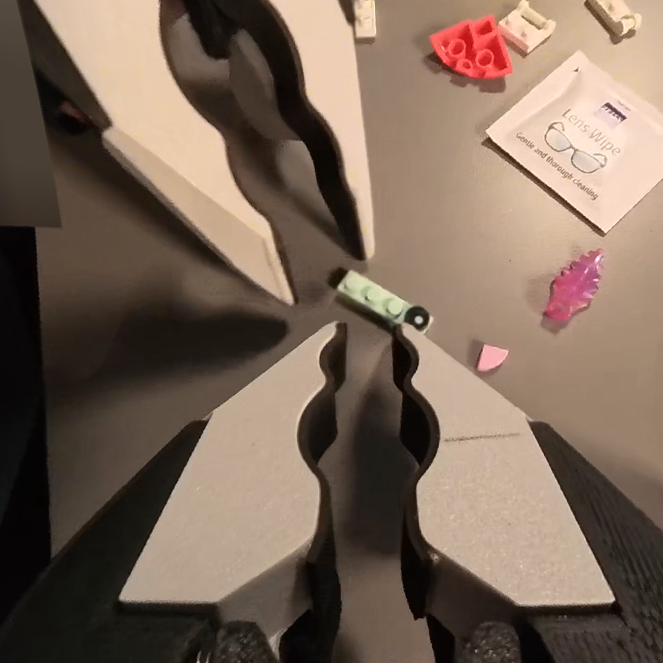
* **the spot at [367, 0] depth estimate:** 20 cm
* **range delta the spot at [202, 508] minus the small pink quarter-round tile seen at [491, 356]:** -7 cm
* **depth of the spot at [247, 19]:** 14 cm
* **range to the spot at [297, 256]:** 17 cm
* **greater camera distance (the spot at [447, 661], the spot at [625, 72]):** the spot at [625, 72]
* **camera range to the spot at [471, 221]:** 17 cm
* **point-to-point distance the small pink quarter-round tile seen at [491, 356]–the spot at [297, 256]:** 7 cm
